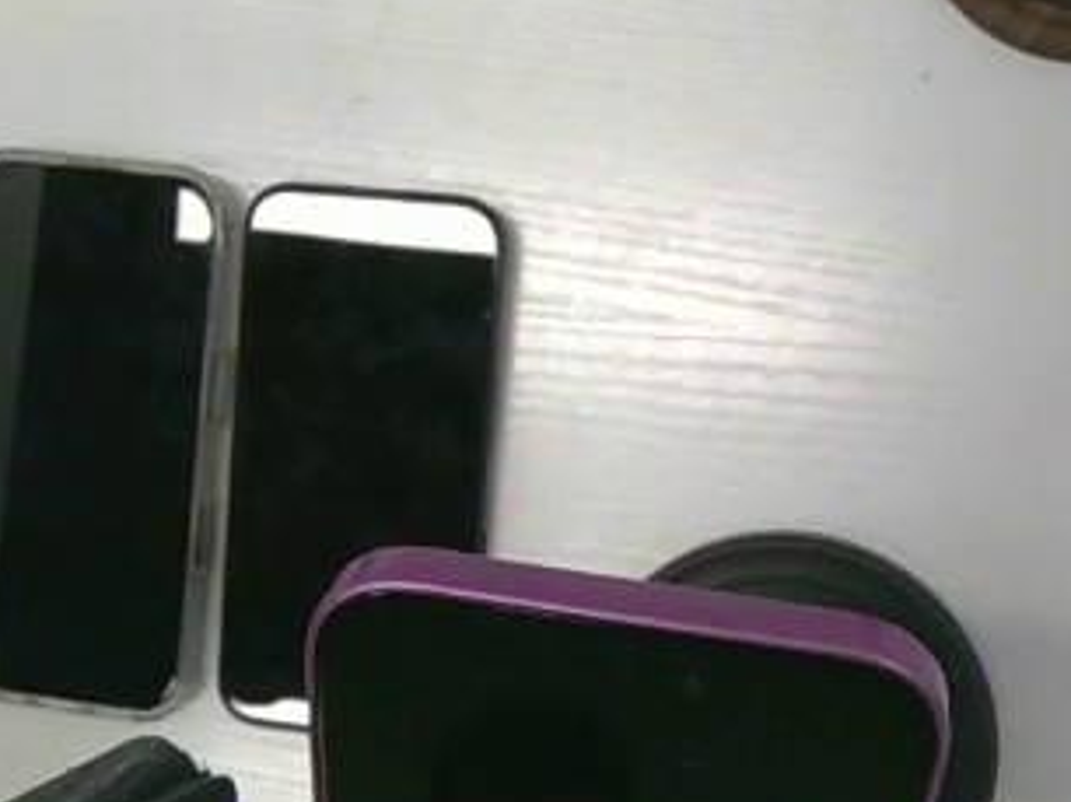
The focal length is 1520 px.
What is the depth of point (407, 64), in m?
0.400
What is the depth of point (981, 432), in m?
0.393
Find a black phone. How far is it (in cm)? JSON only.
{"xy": [369, 264], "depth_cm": 39.9}
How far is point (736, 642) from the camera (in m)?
0.160
